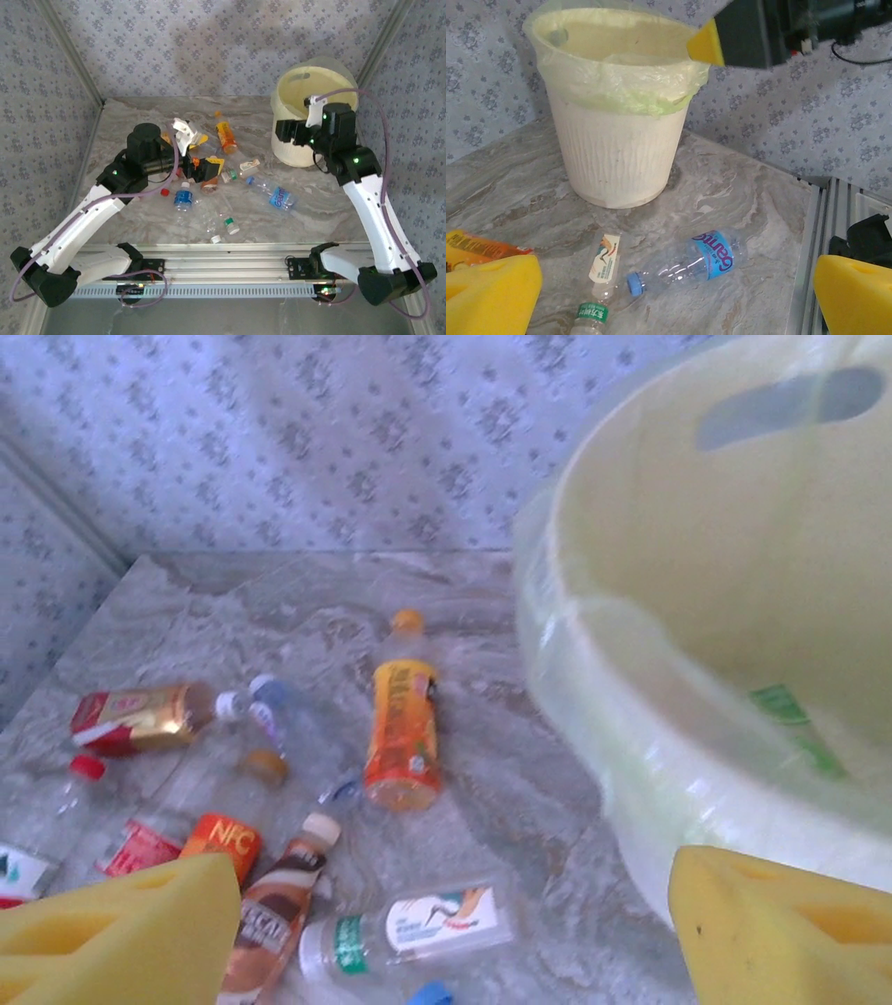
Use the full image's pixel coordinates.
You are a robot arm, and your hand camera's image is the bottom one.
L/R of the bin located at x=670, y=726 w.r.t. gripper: right
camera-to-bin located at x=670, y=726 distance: 151 millimetres
